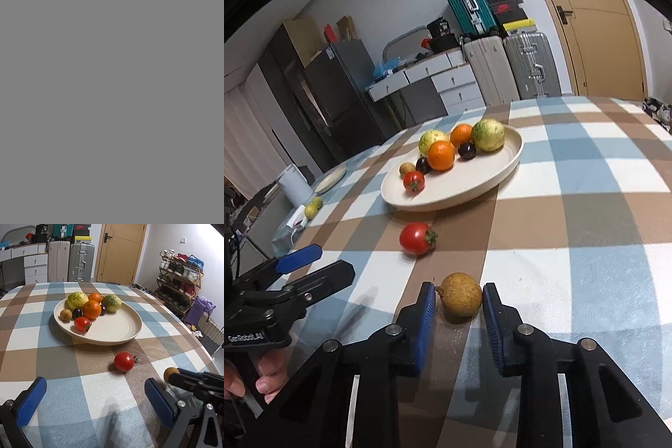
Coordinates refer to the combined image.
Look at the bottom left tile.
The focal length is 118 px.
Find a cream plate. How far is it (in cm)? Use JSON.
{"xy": [118, 331], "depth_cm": 24.9}
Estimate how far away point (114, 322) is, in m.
0.273
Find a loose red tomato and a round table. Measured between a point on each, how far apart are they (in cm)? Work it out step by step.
Loose red tomato: pixel (123, 361), depth ≈ 16.6 cm
Round table: pixel (3, 346), depth ≈ 17.6 cm
Gap in the image plane ≈ 22.1 cm
Depth gap = 17.6 − 16.6 = 1.0 cm
Distance = √(gap in the image plane² + depth gap²) = √(22.1² + 1.0²) = 22.1 cm
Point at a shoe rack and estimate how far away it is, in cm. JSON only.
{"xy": [181, 278], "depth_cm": 114.4}
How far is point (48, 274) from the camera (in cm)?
137.6
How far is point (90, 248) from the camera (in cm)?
123.9
